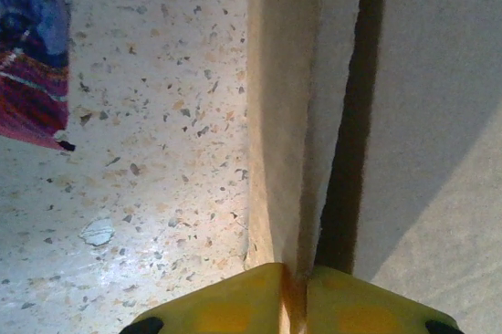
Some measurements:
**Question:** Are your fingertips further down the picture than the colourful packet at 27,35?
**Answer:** Yes.

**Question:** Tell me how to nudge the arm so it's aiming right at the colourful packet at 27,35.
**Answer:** Just 4.1 cm to the left and 6.4 cm up.

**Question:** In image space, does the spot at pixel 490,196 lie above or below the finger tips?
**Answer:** In the frame, the spot at pixel 490,196 is above the finger tips.

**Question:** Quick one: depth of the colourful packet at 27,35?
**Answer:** It's 5.4 cm away.

